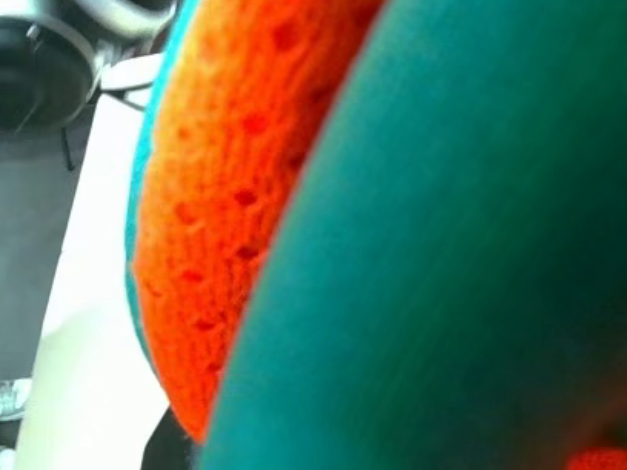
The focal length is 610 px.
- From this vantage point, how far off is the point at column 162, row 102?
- The point at column 162, row 102 sits about 0.062 m away.
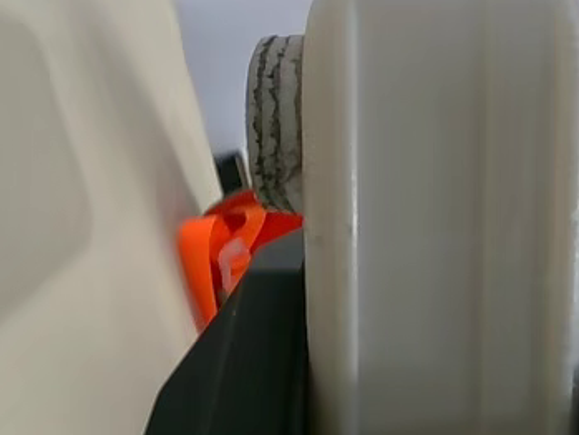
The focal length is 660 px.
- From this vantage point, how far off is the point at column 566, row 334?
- The point at column 566, row 334 sits about 0.060 m away.
